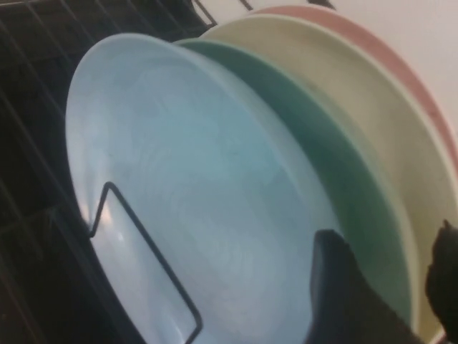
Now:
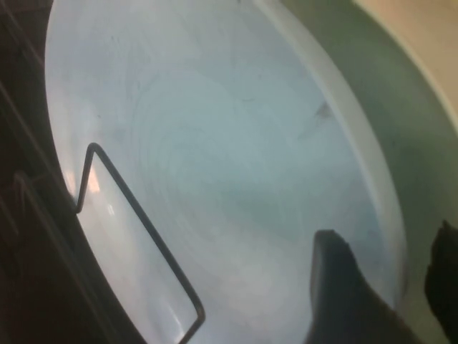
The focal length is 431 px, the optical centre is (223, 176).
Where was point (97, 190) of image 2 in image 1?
[108, 217]
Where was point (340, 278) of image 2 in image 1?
on the gripper
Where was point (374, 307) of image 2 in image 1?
on the gripper
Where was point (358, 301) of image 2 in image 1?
on the gripper
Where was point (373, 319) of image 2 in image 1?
on the gripper
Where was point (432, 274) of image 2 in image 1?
on the gripper
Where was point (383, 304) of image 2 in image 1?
on the gripper
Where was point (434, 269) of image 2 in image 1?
on the gripper
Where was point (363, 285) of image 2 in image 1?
on the gripper
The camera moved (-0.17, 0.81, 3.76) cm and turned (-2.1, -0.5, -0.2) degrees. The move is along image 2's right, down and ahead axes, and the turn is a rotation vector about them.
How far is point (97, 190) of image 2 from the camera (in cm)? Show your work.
Match in image 1: (108, 217)
Lens distortion: small
With the camera's turn undone = (108, 217) rotated by (2.1, 0.5, 0.2) degrees = (112, 201)
Shift in x = 112 - 97 = 15 px
Pixels from centre = 112 - 223 = -111 px
Depth = (focal length × move right - pixels from centre × move ahead) / shift = (431 × (-0.17) - (-111) × 3.76) / 15 = (-73.27 - (-417.36)) / 15 = 344.09 / 15 = 22.9 cm
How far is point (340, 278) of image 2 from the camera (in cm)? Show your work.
Match in image 1: it moves with the camera, so can't triangulate
Depth by eye ≈ 8.6 cm
